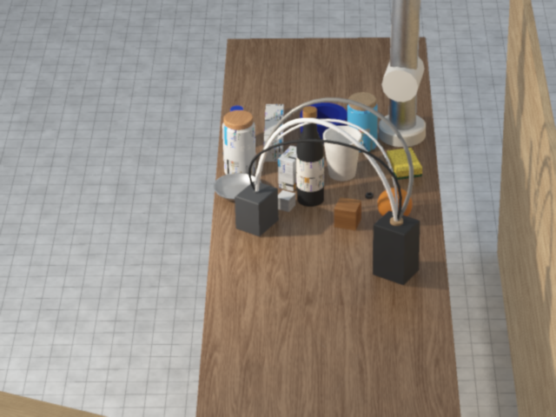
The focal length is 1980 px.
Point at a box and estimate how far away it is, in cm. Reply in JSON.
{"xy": [287, 169], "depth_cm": 440.3}
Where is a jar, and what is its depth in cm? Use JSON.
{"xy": [364, 118], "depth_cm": 450.5}
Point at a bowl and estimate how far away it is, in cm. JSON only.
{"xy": [232, 185], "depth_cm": 444.6}
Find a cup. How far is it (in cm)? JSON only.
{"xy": [341, 155], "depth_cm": 441.4}
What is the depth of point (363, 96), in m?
4.52
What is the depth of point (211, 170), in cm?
577.4
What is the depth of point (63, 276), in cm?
533.8
